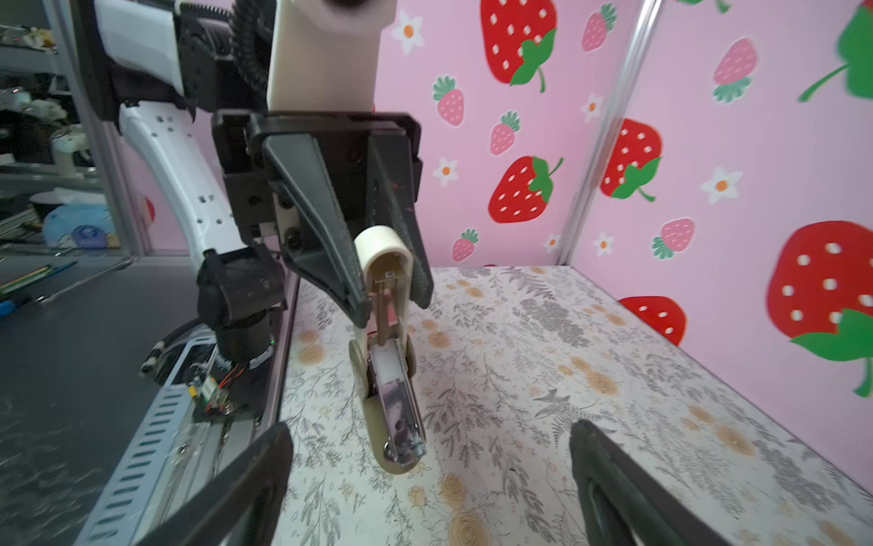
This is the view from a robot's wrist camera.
small whitish stapler visible?
yes

